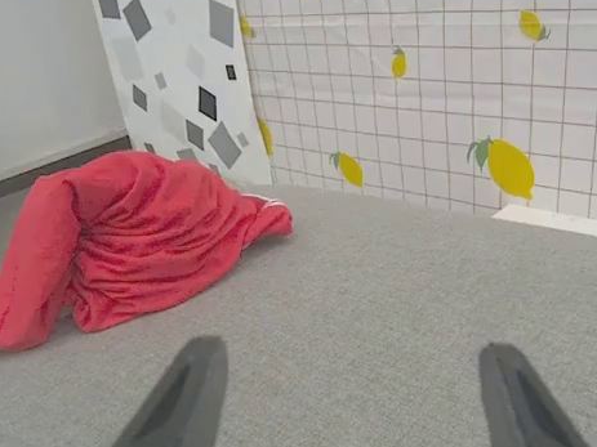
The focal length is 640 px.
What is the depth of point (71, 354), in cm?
39.3
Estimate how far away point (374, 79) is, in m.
1.098
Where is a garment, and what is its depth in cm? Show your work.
Location: (137, 228)
Edge pixels: (90, 162), (140, 313)
Size in the image = √((140 - 90)² + (313 - 162)²) = 159 px
Physical size ≈ 10.0 cm
Distance from the camera = focal length · physical size / size in the image = 640 · 10.0 / 159 = 40.3 cm
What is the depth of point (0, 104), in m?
1.845
